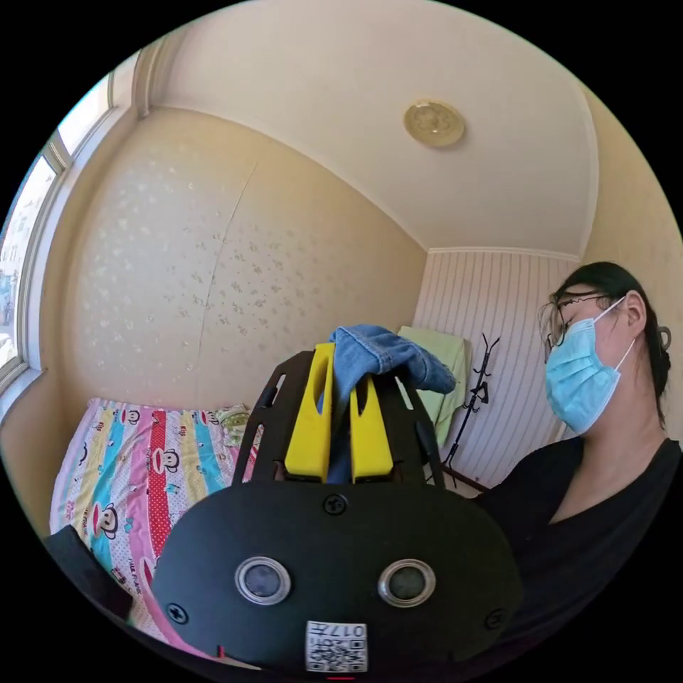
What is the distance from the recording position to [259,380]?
1.701 meters

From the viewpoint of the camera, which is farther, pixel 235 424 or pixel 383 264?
pixel 383 264

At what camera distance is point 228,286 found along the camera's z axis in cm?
133.7

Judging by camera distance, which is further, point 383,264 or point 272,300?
point 383,264

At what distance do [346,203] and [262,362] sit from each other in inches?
68.28

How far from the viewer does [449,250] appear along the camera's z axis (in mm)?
2437

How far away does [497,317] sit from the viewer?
1967mm

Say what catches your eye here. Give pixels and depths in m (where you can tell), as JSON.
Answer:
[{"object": "round gold ceiling fitting", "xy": [434, 123]}, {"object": "bedsheet", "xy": [135, 462]}, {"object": "shorts", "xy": [380, 359]}, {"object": "dark coat stand", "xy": [477, 391], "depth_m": 1.955}, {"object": "pale green cloth", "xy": [456, 360], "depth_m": 2.025}]

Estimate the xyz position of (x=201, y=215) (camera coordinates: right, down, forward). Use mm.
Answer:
(-1051, -974, 1031)

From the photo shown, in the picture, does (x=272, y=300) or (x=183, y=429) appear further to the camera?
(x=272, y=300)

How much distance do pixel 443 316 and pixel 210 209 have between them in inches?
108.76

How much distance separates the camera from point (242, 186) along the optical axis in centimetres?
111.6

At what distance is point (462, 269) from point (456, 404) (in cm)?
174.8

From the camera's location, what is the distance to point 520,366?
1.730 meters

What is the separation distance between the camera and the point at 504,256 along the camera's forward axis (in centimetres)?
189.7

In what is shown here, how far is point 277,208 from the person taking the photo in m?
1.349

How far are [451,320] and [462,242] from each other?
3.478 feet

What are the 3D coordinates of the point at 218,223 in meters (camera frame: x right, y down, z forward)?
(-0.947, -0.926, 1.129)
